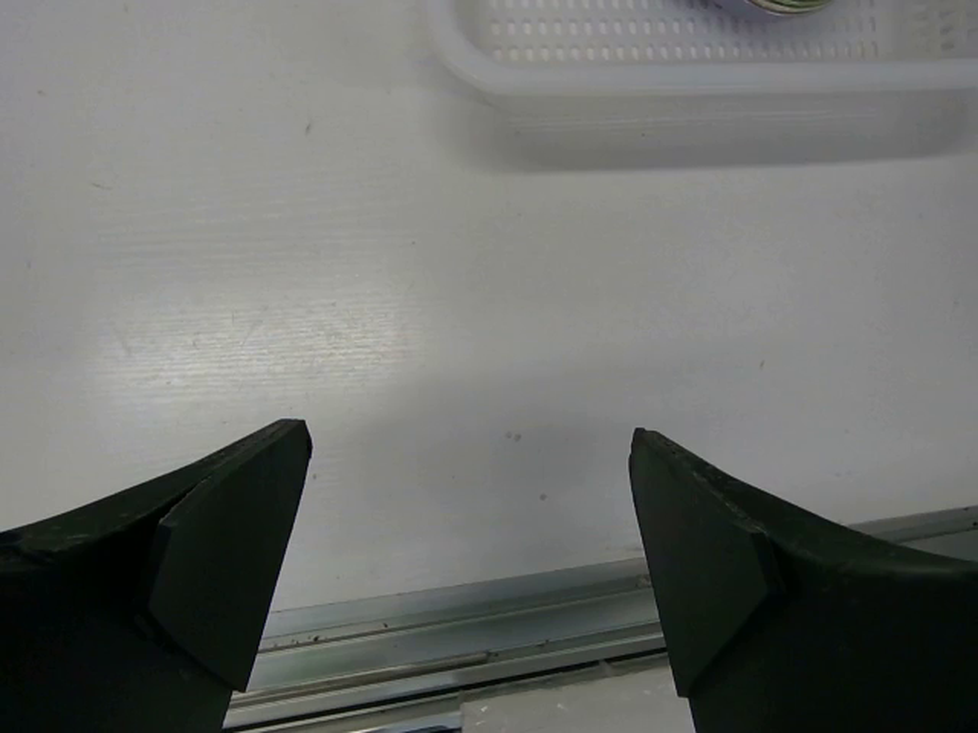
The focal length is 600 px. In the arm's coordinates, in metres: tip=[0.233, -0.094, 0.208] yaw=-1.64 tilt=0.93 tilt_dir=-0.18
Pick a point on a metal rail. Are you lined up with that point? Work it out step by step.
Metal rail: at (460, 626)
Where the gripper would land if lowered straight down: (426, 415)
Offset right in the image ~ 0.022 m
Offset up in the image ~ -0.124 m
Image right, in the arm's axes = (cos(yaw), sin(yaw)) = (cos(-1.64), sin(-1.64)) = (-0.069, -0.998)
Image up, in the arm's axes = (-sin(yaw), cos(yaw)) = (0.998, -0.069)
Move = offset right * image right + offset up * image up = 0.022 * (-0.069, -0.998) + (-0.124) * (0.998, -0.069) = (-0.125, -0.013) m
New position = tip + move = (0.233, -0.094) + (-0.125, -0.013) = (0.108, -0.107) m
Distance to move = sqrt((-0.125)**2 + (-0.013)**2) = 0.126 m
Lined up (within 0.02 m)? 0.126 >= 0.02, so no
